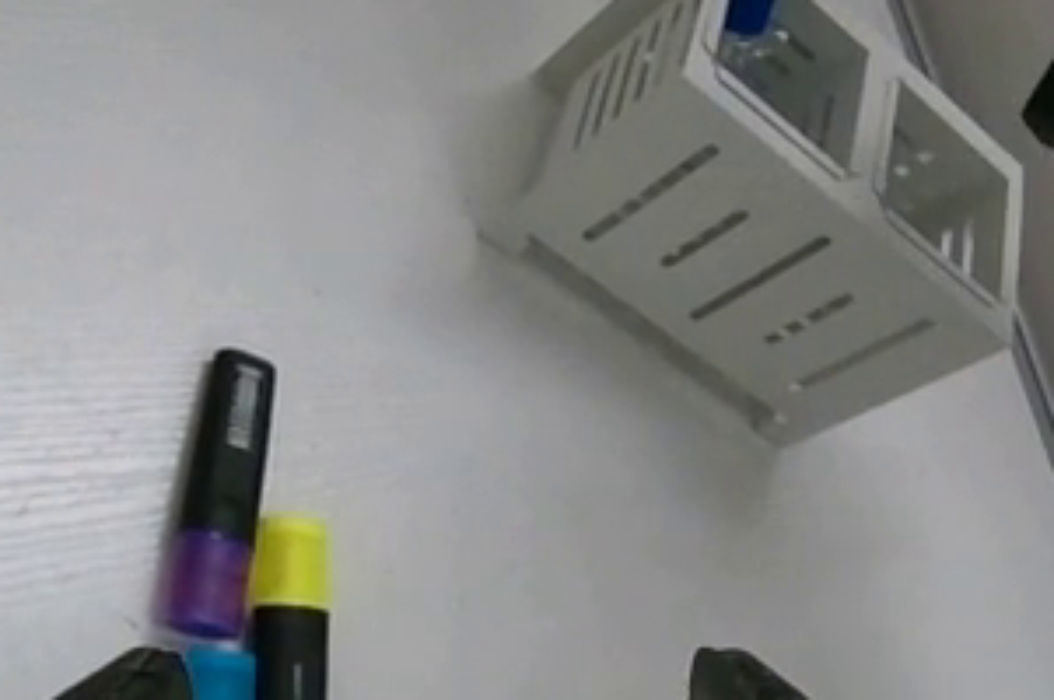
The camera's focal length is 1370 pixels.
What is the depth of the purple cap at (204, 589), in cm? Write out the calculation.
Real span ≈ 3.4 cm
Edge pixels: (200, 634), (211, 533)
Span in pixels = sqrt((211 - 200)^2 + (634 - 533)^2) = 102 px
Distance from the camera = focal length * real span / span in pixels = 1370 * 3.4 / 102 = 45.7 cm
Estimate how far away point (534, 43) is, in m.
0.64
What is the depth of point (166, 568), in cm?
46.0
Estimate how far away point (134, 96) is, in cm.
50.7
